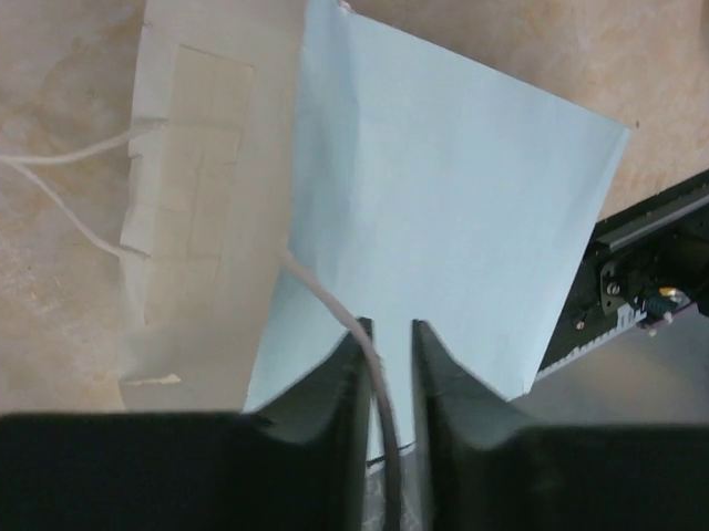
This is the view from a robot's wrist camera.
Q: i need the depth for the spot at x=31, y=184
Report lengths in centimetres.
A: 29 centimetres
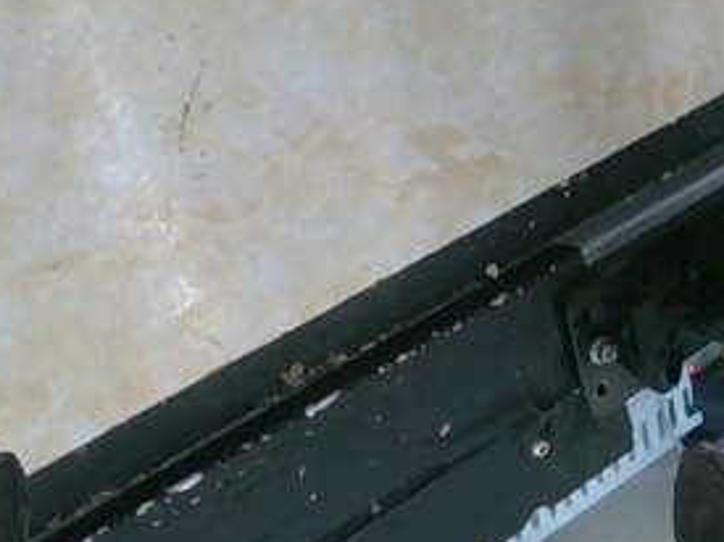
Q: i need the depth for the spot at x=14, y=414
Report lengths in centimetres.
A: 39 centimetres
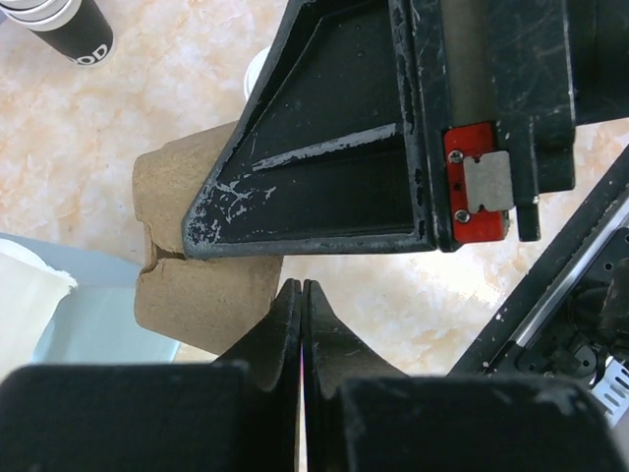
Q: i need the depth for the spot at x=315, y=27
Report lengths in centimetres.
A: 10 centimetres
